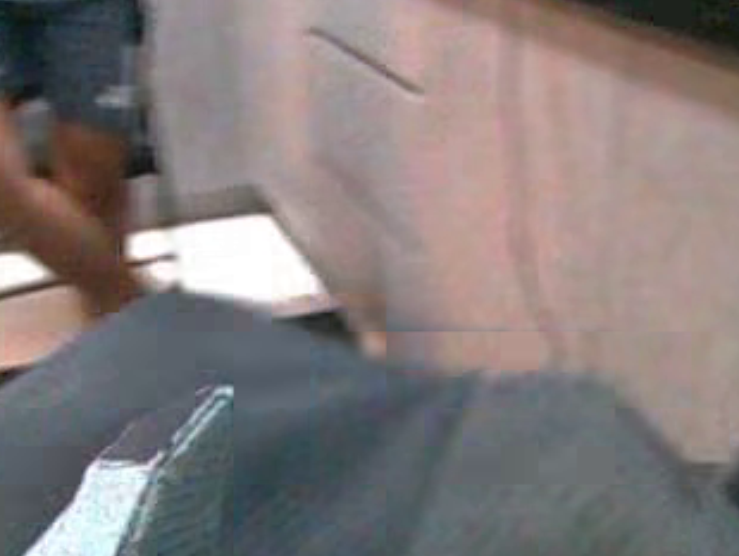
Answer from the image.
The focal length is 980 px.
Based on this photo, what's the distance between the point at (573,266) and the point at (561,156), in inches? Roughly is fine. 5
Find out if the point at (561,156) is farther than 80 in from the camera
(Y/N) N
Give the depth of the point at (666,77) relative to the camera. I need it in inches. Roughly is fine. 34
